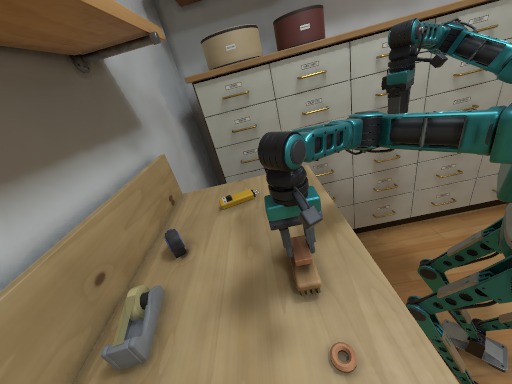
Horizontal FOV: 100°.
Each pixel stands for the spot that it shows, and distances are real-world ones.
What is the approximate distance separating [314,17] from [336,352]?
140.2 centimetres

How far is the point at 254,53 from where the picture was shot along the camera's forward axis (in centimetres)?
117.7

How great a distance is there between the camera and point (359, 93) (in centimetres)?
118.9

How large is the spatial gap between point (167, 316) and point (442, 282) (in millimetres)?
1019

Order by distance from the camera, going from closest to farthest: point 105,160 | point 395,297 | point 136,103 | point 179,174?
1. point 395,297
2. point 105,160
3. point 136,103
4. point 179,174

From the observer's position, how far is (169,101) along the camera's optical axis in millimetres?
1238

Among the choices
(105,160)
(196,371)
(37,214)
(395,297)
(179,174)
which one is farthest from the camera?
(179,174)

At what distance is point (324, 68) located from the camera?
1127 mm

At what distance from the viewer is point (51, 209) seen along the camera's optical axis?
460 mm

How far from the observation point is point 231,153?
4.355 ft

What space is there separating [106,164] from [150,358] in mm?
532

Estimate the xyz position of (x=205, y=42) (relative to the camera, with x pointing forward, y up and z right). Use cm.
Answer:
(115.8, 81.1, -27.4)

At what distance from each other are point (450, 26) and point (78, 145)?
1167 millimetres

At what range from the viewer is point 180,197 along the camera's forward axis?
0.975 metres

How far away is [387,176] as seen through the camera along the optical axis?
56.50 inches

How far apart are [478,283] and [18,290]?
1.002m

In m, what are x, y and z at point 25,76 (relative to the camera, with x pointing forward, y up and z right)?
(0.468, 0.253, -0.505)

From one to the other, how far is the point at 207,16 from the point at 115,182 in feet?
4.312

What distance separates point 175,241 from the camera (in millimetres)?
594

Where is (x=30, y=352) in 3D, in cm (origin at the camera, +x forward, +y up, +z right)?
(33.1, -24.9, -35.0)

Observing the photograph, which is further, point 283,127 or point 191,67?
point 191,67

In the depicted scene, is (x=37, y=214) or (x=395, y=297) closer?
(x=395, y=297)

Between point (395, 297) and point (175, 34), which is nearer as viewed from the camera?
point (395, 297)
